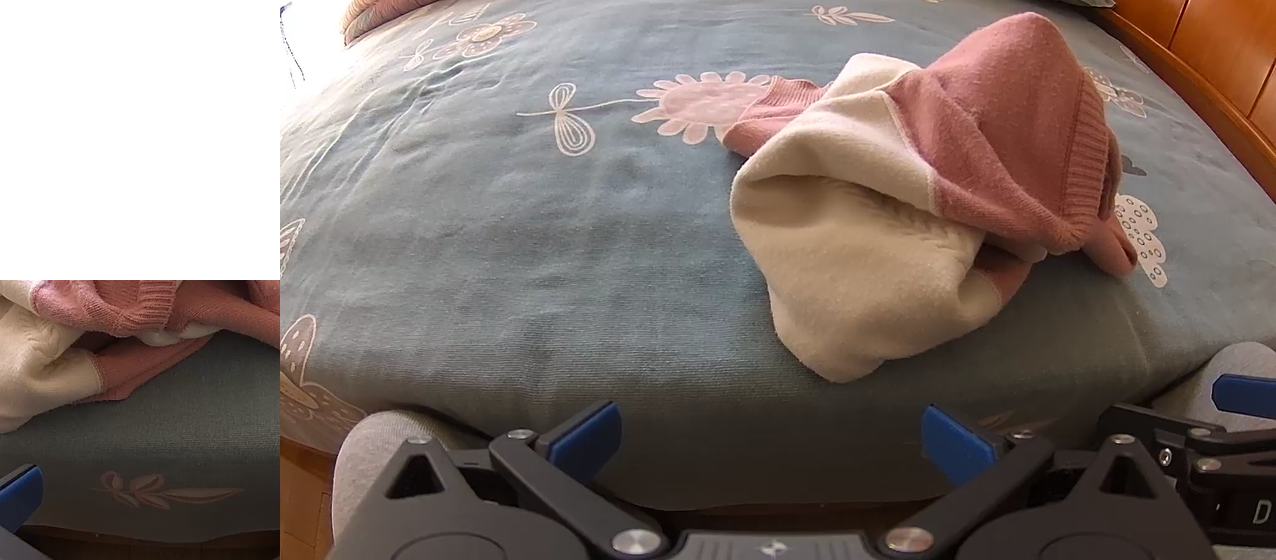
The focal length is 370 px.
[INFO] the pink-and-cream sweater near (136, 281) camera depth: 20.9 cm
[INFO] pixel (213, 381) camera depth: 26.8 cm
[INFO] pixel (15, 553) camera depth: 6.7 cm
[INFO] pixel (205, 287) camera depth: 23.2 cm
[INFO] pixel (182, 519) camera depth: 28.3 cm
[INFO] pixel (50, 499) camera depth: 28.8 cm
